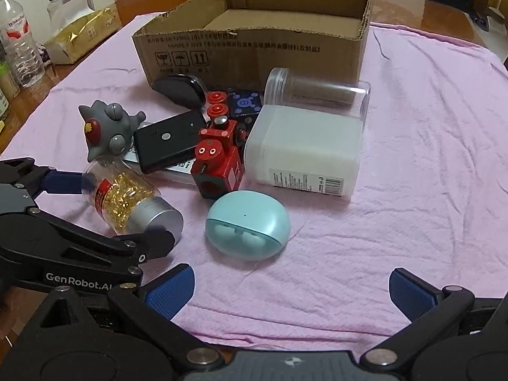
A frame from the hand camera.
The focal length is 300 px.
Prompt: How far should the jaws open to grab the teal earbud case at (248, 229), in cm?
Response: 6

Prompt: Roughly how far is the gold pack at (79, 33) from the teal earbud case at (248, 229) in the actual scene, in cm?
Response: 52

